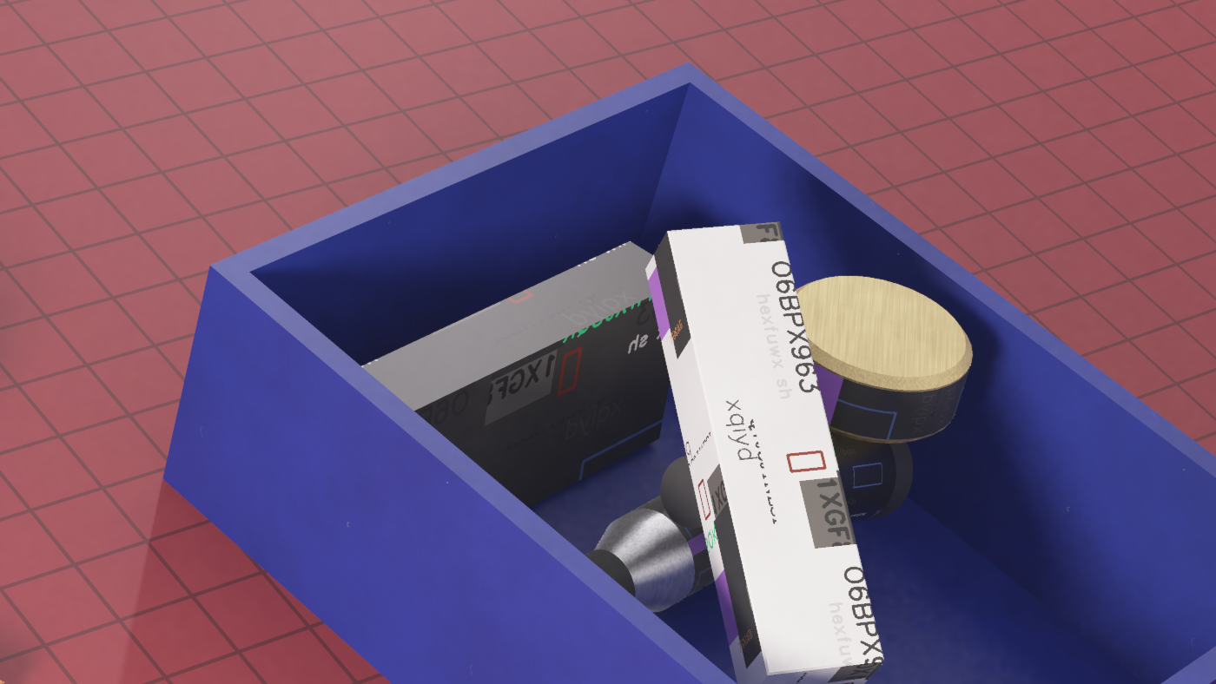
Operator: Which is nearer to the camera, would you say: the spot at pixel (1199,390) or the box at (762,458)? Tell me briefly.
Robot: The box at (762,458) is nearer.
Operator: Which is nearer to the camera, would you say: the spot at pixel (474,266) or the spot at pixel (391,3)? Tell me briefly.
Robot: The spot at pixel (474,266) is nearer.
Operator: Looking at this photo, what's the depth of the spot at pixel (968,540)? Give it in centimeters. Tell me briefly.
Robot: Roughly 167 centimetres from the viewpoint.
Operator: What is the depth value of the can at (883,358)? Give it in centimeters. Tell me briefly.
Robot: It's about 156 centimetres away.
